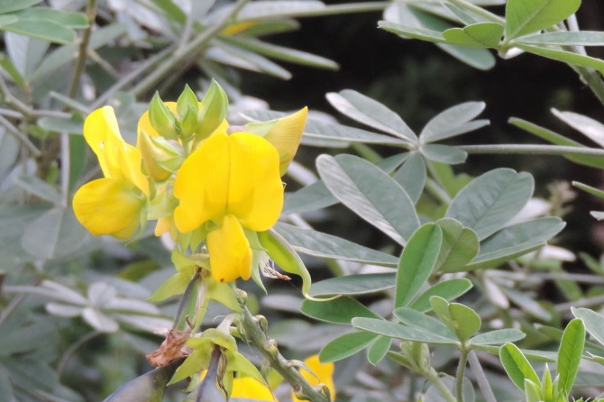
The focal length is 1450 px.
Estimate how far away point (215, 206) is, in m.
0.298
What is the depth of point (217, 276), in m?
0.297
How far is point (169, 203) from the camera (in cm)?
30.5
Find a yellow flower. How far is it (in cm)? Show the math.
Location: (229, 197)
Endpoints: (219, 280), (237, 132)
Apparent size = √((237 - 219)² + (280 - 132)²) = 149 px
Real size ≈ 3.0 cm
Distance = focal length × real size / apparent size = 1450 × 3.0 / 149 = 29.2 cm
